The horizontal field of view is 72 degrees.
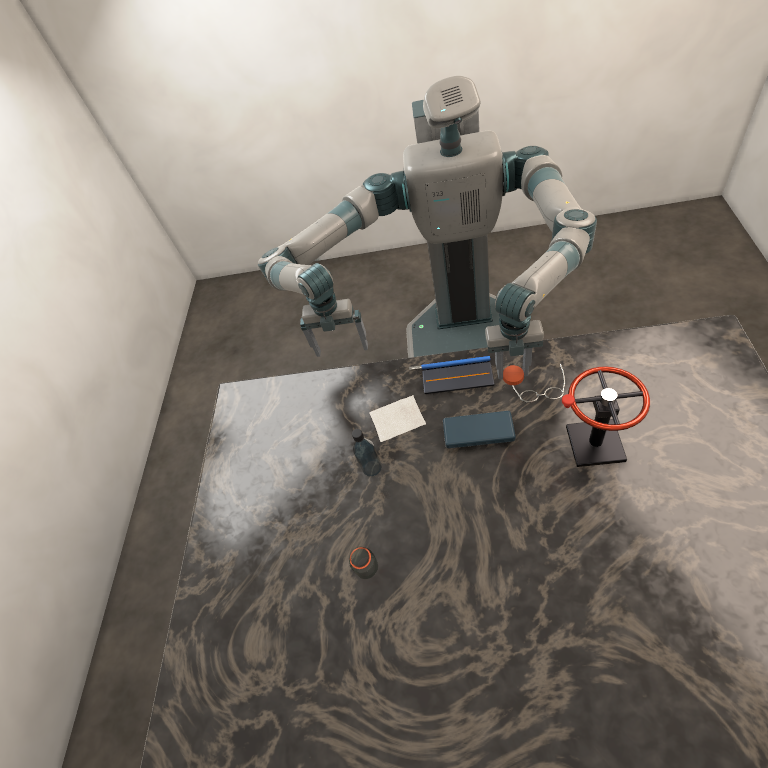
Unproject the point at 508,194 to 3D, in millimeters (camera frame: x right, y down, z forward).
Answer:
(701, -1067, 2950)

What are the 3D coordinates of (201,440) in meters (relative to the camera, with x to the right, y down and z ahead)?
(-0.919, 0.285, 2.638)

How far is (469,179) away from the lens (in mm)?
1613

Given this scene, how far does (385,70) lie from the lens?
241.3cm

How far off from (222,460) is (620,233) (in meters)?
2.507

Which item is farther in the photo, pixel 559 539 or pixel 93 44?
pixel 93 44

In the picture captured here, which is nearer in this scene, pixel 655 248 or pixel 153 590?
pixel 153 590

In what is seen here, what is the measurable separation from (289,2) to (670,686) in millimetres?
2677

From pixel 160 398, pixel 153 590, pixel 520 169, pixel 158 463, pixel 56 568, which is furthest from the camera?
pixel 160 398

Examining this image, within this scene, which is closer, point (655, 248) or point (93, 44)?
point (93, 44)

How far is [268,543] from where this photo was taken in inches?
57.24

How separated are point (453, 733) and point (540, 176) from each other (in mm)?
1432

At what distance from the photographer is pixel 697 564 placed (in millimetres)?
1227

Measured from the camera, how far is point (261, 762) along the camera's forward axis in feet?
3.791

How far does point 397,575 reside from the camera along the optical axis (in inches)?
52.71

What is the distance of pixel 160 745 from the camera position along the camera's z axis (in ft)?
3.974

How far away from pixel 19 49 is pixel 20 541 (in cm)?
194.5

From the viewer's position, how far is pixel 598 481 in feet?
4.548

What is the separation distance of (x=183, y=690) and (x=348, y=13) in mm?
2532

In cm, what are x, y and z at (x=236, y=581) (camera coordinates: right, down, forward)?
(-39.6, 53.1, 140.7)

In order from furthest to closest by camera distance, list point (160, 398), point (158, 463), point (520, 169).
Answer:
point (160, 398) > point (158, 463) > point (520, 169)

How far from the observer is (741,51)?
7.814 ft

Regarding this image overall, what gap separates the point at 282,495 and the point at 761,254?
8.841ft
